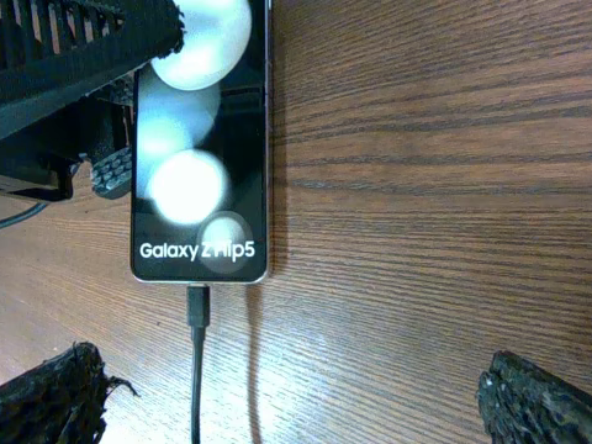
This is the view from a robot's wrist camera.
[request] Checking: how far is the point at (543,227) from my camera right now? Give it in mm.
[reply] 107 mm
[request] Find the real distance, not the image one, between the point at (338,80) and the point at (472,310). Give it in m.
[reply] 0.097 m
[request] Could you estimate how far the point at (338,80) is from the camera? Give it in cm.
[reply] 15.7 cm
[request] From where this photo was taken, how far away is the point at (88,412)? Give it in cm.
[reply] 8.8 cm
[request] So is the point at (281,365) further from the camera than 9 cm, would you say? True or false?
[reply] true
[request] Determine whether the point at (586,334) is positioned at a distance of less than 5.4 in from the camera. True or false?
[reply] true
